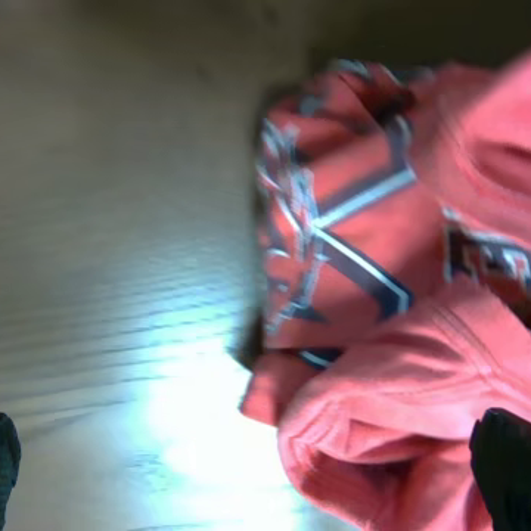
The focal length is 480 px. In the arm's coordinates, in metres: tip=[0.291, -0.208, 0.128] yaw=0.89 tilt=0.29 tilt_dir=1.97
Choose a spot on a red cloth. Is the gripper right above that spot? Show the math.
Red cloth: pixel (484, 193)
Spot straight below the gripper: (205, 279)
Gap right in the picture ≈ 0.091 m
Gap up in the picture ≈ 0.044 m
Picture right, in the arm's axes = (cos(yaw), sin(yaw)) = (cos(0.89), sin(0.89)) = (0.629, 0.777)
Picture up, in the arm's axes = (-sin(yaw), cos(yaw)) = (-0.777, 0.629)
Move = gap right * picture right + gap up * picture up = 0.091 * (0.629, 0.777) + 0.044 * (-0.777, 0.629) = (0.023, 0.098) m
Goal = tip + move = (0.291, -0.208) + (0.023, 0.098) = (0.314, -0.110) m
Length of the move = sqrt(0.023^2 + 0.098^2) = 0.101 m
Lined up (within 0.02 m)? 0.101 >= 0.02, so no
